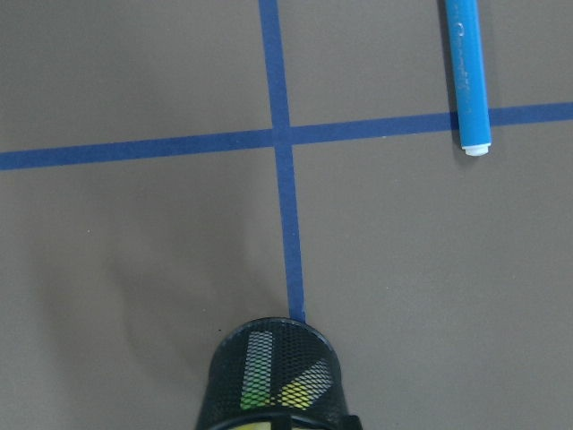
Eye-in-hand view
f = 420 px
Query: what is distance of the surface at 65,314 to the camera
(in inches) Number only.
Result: 9.9
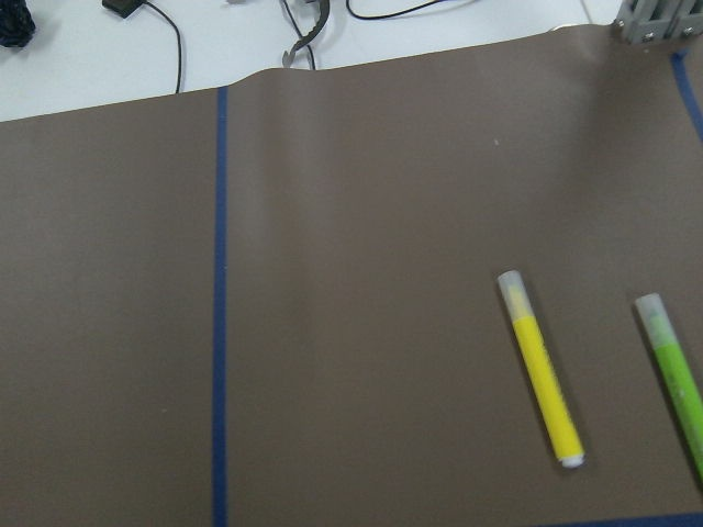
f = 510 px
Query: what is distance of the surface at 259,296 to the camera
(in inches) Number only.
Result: 15.7
